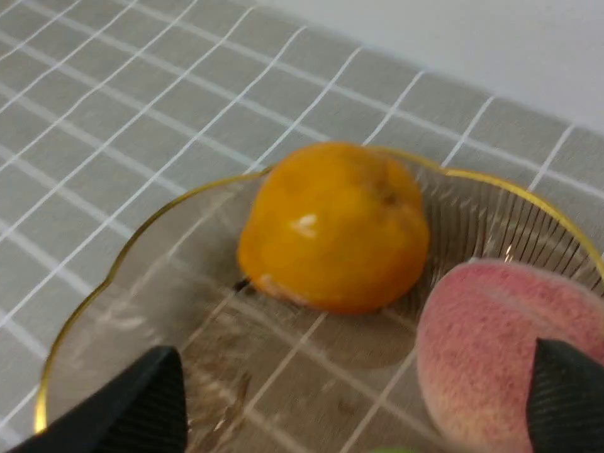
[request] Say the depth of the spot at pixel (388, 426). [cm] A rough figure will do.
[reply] 22 centimeters.
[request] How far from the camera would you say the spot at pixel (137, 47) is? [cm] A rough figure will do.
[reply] 37 centimeters.
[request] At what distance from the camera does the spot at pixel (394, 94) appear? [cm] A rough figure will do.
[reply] Somewhere near 33 centimeters.
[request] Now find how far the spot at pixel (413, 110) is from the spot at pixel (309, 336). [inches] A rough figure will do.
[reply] Close to 6 inches.
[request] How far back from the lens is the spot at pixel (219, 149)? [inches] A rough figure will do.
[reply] Maybe 12 inches.
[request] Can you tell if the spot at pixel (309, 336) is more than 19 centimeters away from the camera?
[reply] yes
